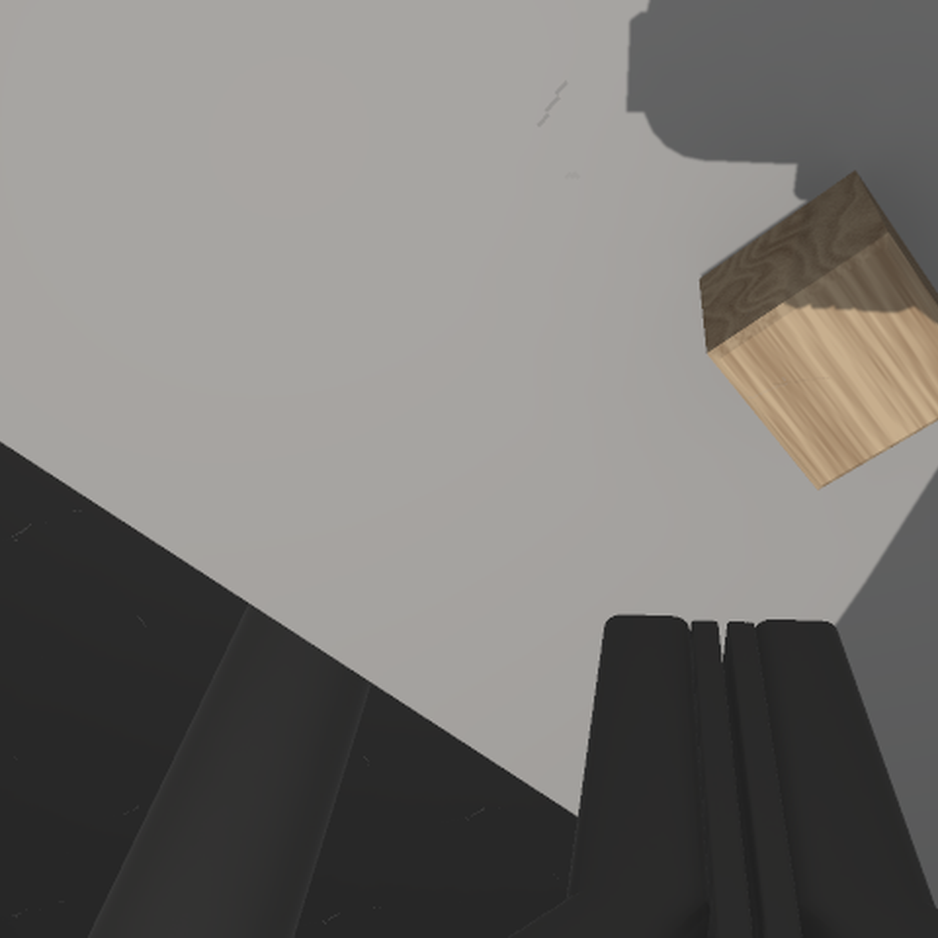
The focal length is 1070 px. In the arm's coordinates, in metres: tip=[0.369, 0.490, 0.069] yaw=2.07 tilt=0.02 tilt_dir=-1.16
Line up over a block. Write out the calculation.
Block: at (837, 335)
Spot straight below the gripper: (683, 258)
Gap right in the picture ≈ 0.020 m
Gap up in the picture ≈ 0.002 m
Picture right, in the arm's axes = (cos(yaw), sin(yaw)) = (cos(2.07), sin(2.07)) = (-0.479, 0.878)
Picture up, in the arm's axes = (-sin(yaw), cos(yaw)) = (-0.878, -0.479)
Move = gap right × picture right + gap up × picture up = 0.020 × (-0.479, 0.878) + 0.002 × (-0.878, -0.479) = (-0.011, 0.017) m
Goal = tip + move = (0.369, 0.490) + (-0.011, 0.017) = (0.358, 0.507) m
Length of the move = √((-0.011)² + 0.017²) = 0.02025 m
Already lined up (within 0.02 m)? 0.02025 ≥ 0.02, so no
